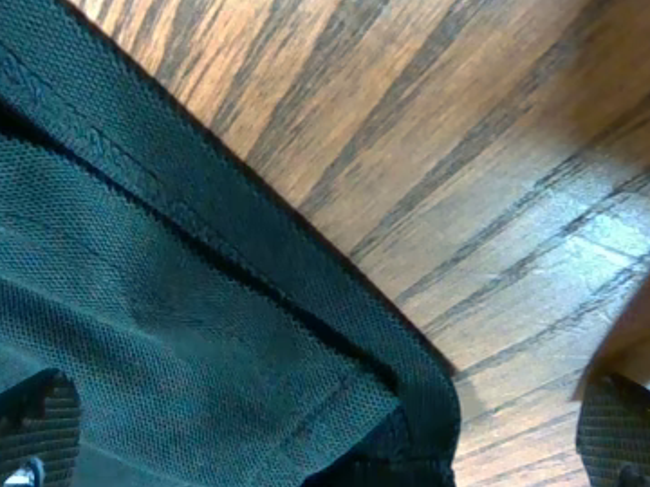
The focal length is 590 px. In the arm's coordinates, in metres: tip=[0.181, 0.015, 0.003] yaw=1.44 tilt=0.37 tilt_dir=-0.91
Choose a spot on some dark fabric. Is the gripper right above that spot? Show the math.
Dark fabric: at (15, 226)
Where the gripper would land: (344, 349)
Offset right in the image ≈ -0.060 m
Offset up in the image ≈ 0.016 m
Image right, in the arm's axes = (cos(yaw), sin(yaw)) = (cos(1.44), sin(1.44)) = (0.130, 0.991)
Image up, in the arm's axes = (-sin(yaw), cos(yaw)) = (-0.991, 0.130)
Move = offset right × image right + offset up × image up = -0.060 × (0.130, 0.991) + 0.016 × (-0.991, 0.130) = (-0.024, -0.057) m
Target = tip + move = (0.181, 0.015) + (-0.024, -0.057) = (0.157, -0.042) m
Distance to move = √((-0.024)² + (-0.057)²) = 0.062 m
Lined up (within 0.02 m)? 0.062 ≥ 0.02, so no
